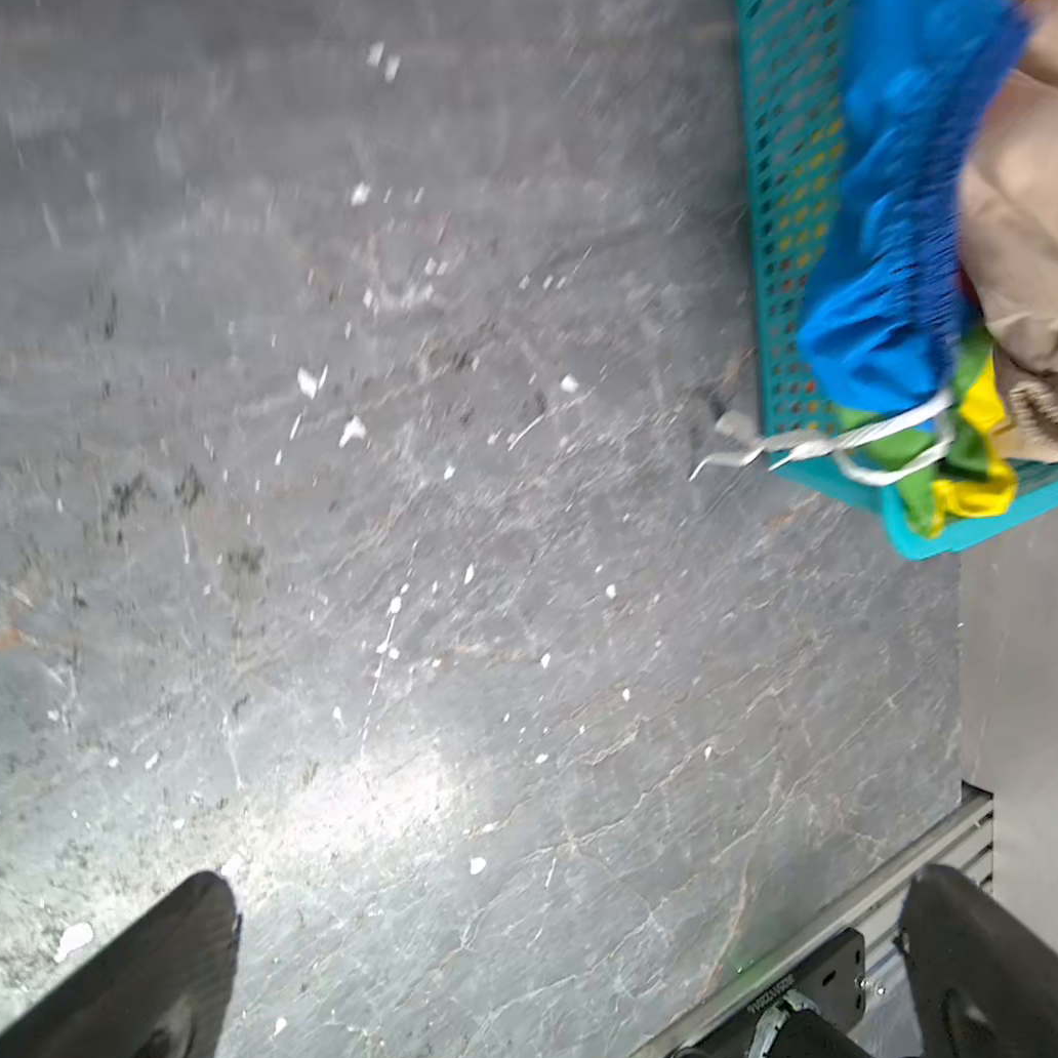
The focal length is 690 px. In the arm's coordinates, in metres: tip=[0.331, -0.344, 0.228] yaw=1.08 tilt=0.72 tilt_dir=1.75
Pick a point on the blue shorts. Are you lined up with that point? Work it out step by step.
Blue shorts: at (901, 208)
Where the gripper would land if lowered vertically: (253, 646)
Gap right in the picture ≈ 0.214 m
Gap up in the picture ≈ 0.162 m
Picture right, in the arm's axes = (cos(yaw), sin(yaw)) = (cos(1.08), sin(1.08)) = (0.471, 0.882)
Picture up, in the arm's axes = (-sin(yaw), cos(yaw)) = (-0.882, 0.471)
Move = gap right · picture right + gap up · picture up = 0.214 · (0.471, 0.882) + 0.162 · (-0.882, 0.471) = (-0.042, 0.265) m
Target = tip + move = (0.331, -0.344) + (-0.042, 0.265) = (0.289, -0.079) m
Distance to move = √((-0.042)² + 0.265²) = 0.268 m
Lined up (within 0.02 m)? 0.268 ≥ 0.02, so no
